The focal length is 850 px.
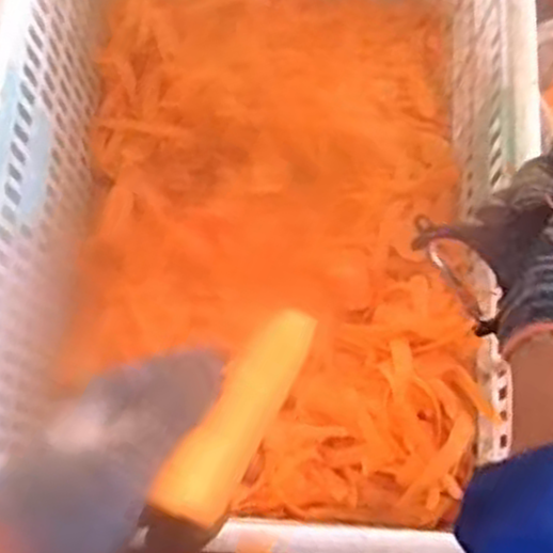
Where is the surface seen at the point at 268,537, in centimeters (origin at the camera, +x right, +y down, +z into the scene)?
(-0.5, 17.4, 56.8)

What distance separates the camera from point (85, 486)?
13.94 inches

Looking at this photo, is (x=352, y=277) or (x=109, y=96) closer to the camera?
(x=352, y=277)

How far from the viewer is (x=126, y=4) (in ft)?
3.066

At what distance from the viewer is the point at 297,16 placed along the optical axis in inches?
36.56

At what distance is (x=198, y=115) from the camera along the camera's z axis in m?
0.940

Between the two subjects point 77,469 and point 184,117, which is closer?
point 77,469

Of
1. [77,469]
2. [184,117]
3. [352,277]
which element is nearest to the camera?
[77,469]

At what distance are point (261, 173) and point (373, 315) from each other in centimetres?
23.2

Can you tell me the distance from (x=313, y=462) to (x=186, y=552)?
199 millimetres

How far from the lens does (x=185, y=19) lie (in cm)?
94.4

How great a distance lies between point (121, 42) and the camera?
3.125ft

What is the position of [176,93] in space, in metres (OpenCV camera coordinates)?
(-0.112, -0.205, 0.946)

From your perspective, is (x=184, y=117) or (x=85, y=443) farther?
(x=184, y=117)

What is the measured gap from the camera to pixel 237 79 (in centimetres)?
93.9

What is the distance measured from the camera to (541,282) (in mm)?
356

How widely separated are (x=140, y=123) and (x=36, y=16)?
0.220 meters

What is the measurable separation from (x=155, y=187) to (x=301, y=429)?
34.5cm

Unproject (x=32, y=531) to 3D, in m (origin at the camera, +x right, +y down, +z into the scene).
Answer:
(-0.099, 0.103, 0.346)

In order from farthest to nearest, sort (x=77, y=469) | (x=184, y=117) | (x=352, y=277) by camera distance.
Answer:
(x=184, y=117) → (x=352, y=277) → (x=77, y=469)

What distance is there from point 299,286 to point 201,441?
1.480ft

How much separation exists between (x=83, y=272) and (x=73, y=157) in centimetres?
12.7

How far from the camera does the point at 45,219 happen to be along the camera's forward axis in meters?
0.789
